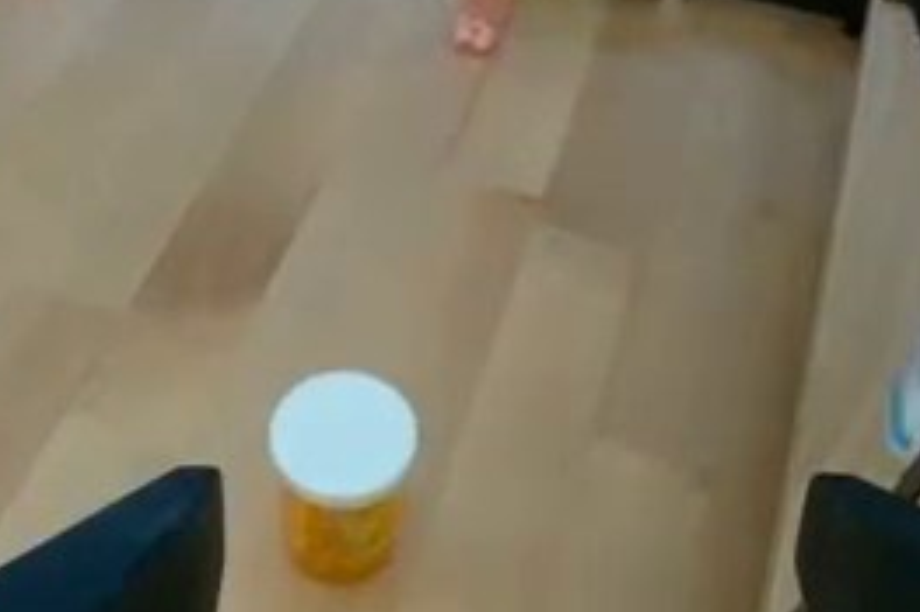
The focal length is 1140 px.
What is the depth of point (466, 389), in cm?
43.7
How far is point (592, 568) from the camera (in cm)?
39.5
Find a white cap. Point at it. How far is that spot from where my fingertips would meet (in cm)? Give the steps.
Where the fingertips would meet: at (517, 534), depth ~ 11.0 cm
White cap: at (341, 473), depth ~ 33.5 cm
Forward = object depth - fingertip depth = 33.5 - 11.0 = 22.5 cm
Right of the fingertips ~ -3.1 cm
Down from the fingertips ~ 2.2 cm
Straight-line distance = sqrt(forward**2 + right**2 + down**2) = sqrt(22.5**2 + (-3.1)**2 + 2.2**2) = 22.8 cm
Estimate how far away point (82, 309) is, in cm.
44.8
